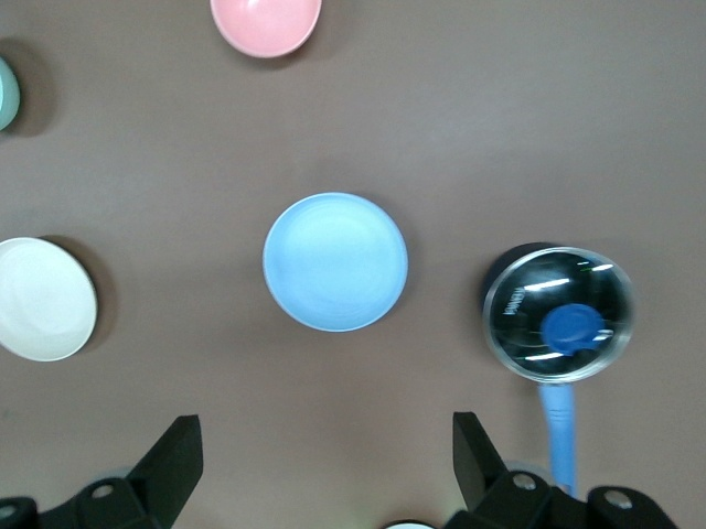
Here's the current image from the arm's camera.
The camera sees the surface at column 127, row 349 at a depth of 0.683 m.
The depth of the surface at column 124, row 63 is 0.591 m.
The surface at column 270, row 353 appears at a camera distance of 0.658 m.
In this image, the depth of the surface at column 520, row 111 is roughly 0.547 m.
